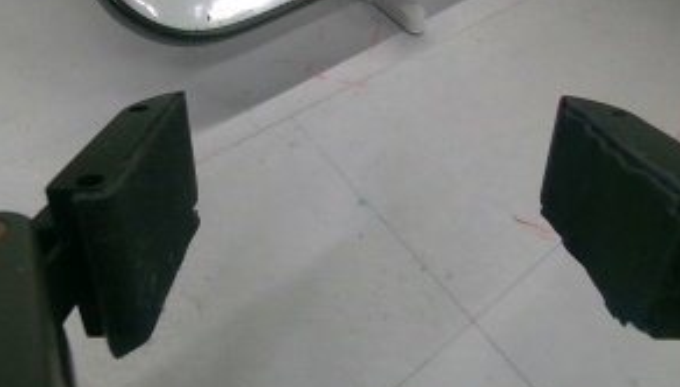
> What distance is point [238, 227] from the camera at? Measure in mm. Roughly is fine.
About 158 millimeters.
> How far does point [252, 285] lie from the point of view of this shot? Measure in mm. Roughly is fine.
About 148 millimeters.
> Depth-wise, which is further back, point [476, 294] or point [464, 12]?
Point [464, 12].
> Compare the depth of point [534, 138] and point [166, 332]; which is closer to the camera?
Point [166, 332].
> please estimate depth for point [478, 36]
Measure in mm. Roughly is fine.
About 222 millimeters.
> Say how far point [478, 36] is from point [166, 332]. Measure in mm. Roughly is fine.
About 174 millimeters.
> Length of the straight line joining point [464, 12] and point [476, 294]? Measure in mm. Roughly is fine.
About 137 millimeters.
